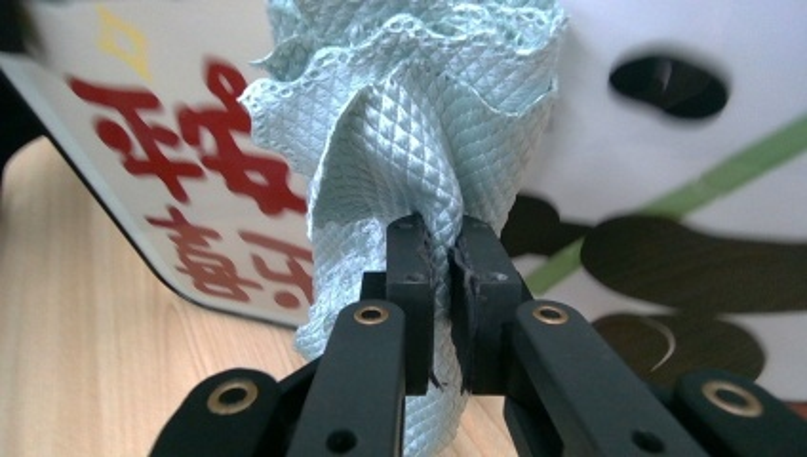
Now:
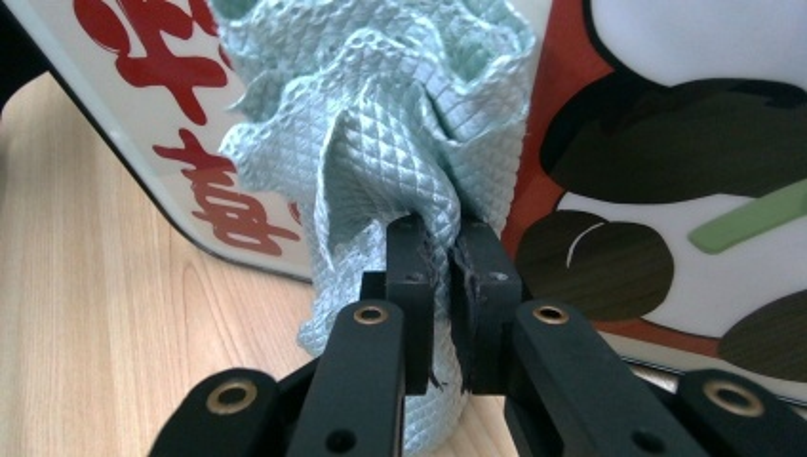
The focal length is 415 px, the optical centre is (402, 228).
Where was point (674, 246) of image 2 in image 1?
hidden
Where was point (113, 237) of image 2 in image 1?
[104, 283]
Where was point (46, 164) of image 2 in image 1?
[45, 218]
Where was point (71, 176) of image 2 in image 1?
[68, 228]
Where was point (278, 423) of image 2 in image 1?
on the gripper
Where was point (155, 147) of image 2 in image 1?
[146, 217]
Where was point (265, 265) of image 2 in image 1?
[236, 310]
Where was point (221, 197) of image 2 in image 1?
[200, 256]
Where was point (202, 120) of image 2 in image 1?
[185, 201]
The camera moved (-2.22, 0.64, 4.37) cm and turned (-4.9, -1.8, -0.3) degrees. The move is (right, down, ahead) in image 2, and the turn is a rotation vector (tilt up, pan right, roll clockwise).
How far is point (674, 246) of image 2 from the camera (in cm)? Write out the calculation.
In image 1: hidden, so can't triangulate
Depth by eye: about 9.0 cm
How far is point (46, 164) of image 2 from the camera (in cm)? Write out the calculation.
In image 1: (45, 218)
Lens distortion: small
Corrected for the turn = (45, 218) rotated by (4.9, 1.8, 0.3) degrees = (65, 181)
Shift in x = 65 - 46 = 19 px
Pixels from centre = 65 - 402 = -337 px
Depth = (focal length * move right - pixels from centre * move ahead) / shift = (415 * (-2.22) - (-337) * 4.37) / 19 = (-921.3 - (-1472.69)) / 19 = 551.39 / 19 = 29.0 cm
